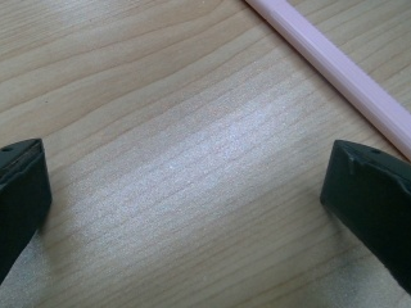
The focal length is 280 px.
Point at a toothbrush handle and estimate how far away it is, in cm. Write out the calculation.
Location: (346, 77)
Edge pixels: (334, 84), (354, 63)
Size in the image = √((354 - 334)² + (84 - 63)²) = 29 px
Physical size ≈ 1.2 cm
Distance from the camera = focal length × physical size / size in the image = 280 × 1.2 / 29 = 11.6 cm
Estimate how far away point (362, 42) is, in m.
0.127
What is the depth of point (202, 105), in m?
0.113
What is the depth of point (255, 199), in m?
0.099
